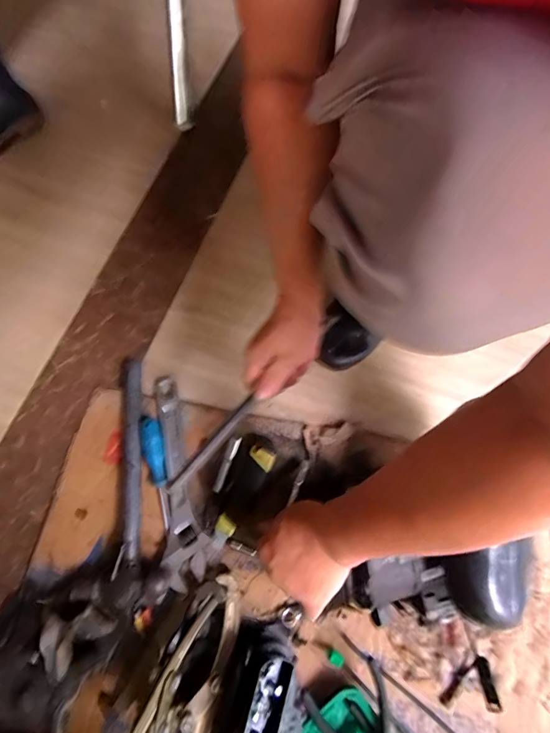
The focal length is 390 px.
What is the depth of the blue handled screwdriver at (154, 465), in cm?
54.4
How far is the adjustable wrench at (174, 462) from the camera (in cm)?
54.9
